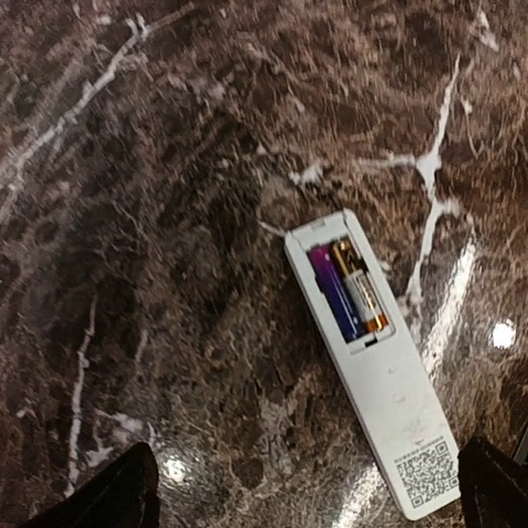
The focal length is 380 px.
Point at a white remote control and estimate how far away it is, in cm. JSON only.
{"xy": [352, 303], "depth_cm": 16.5}
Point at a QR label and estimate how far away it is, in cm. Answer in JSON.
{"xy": [428, 472], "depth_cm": 14.7}
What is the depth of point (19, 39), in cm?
22.5
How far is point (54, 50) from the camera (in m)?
0.220
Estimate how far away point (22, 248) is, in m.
0.186
